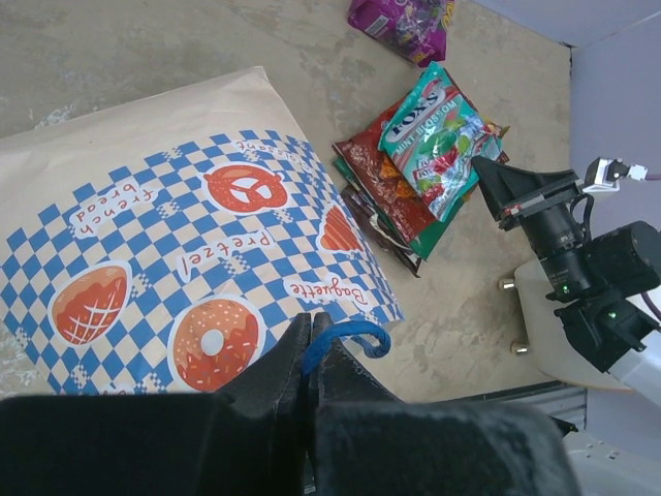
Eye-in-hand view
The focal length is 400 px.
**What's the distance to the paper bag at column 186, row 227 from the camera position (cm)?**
23.6 cm

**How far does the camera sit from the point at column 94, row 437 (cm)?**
3.2 cm

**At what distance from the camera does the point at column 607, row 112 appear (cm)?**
83.0 cm

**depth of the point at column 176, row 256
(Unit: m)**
0.227 m

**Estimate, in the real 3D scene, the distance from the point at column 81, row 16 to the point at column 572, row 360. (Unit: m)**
0.778 m

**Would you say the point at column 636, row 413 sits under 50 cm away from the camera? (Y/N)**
N

